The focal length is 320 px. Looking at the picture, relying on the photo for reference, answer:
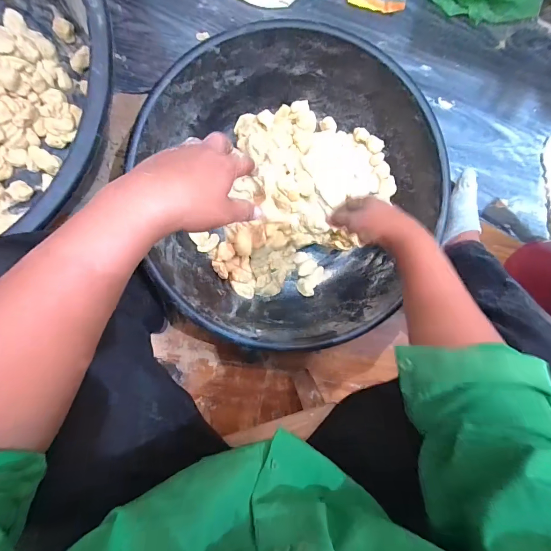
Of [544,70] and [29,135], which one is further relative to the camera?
[544,70]

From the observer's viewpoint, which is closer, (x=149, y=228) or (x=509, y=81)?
(x=149, y=228)

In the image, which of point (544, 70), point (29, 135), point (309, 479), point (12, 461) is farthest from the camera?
point (544, 70)

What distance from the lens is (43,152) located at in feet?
2.085

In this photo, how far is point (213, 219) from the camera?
263 millimetres

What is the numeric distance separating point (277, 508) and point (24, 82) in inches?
31.32

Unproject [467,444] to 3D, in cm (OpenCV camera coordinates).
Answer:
(15.4, 13.6, 25.6)

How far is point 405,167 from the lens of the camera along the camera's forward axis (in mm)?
638

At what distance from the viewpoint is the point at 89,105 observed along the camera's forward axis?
415 millimetres

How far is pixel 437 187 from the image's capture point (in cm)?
58.2

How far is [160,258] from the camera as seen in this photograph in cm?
55.9

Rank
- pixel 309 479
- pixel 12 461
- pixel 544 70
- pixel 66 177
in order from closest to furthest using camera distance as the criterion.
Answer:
pixel 12 461 → pixel 309 479 → pixel 66 177 → pixel 544 70

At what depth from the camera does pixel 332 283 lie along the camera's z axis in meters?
0.719

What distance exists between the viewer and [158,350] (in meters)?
0.710

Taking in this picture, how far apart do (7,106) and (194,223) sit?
611 millimetres

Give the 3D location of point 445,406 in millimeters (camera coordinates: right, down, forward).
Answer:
(148, 115, 279)

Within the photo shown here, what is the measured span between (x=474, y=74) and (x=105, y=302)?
35.91 inches

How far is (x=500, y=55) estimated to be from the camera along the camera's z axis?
73.4cm

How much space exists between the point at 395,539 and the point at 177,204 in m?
0.270

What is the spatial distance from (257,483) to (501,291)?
0.428 meters

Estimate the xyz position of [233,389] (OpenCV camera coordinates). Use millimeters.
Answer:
(-97, 264, 739)

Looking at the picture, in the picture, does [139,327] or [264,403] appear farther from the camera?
[264,403]
